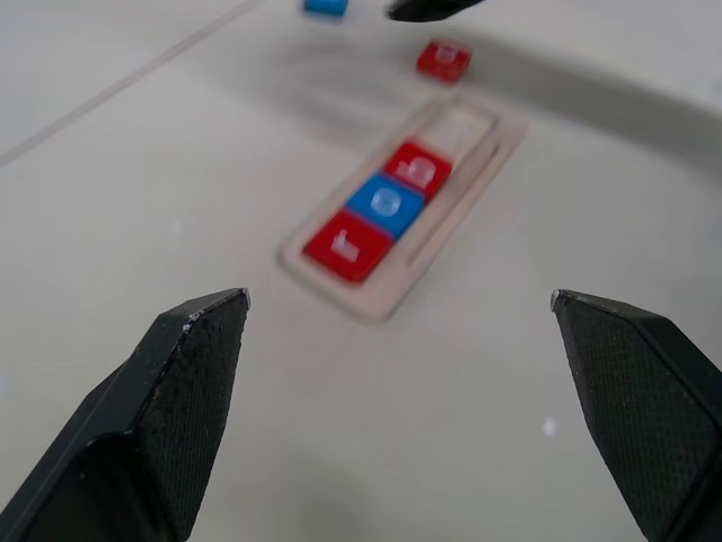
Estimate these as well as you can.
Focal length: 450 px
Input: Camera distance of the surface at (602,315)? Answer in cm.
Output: about 8.1 cm
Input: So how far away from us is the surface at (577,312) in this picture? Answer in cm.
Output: about 9.1 cm
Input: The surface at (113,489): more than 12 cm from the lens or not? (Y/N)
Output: N
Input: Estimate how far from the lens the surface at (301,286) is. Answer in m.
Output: about 0.195 m
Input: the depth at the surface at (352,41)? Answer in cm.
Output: about 30.2 cm
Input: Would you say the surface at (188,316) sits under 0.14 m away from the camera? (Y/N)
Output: Y
